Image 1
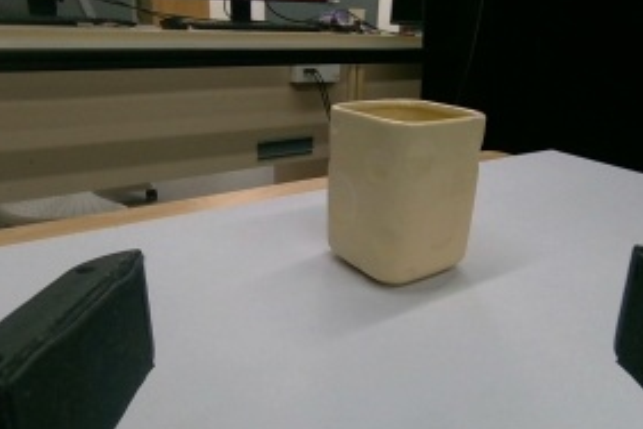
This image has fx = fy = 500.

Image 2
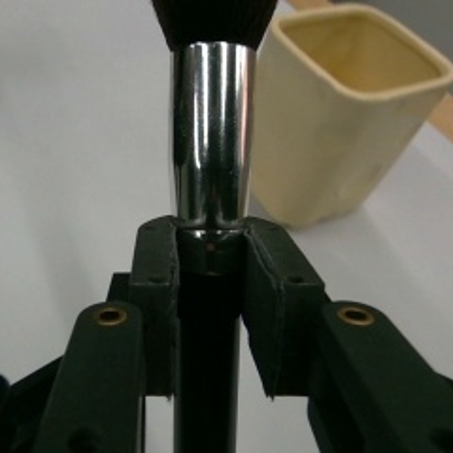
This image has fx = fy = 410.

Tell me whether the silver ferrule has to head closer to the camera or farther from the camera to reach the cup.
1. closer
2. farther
2
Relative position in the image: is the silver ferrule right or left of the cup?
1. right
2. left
2
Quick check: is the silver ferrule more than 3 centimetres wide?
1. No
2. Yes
1
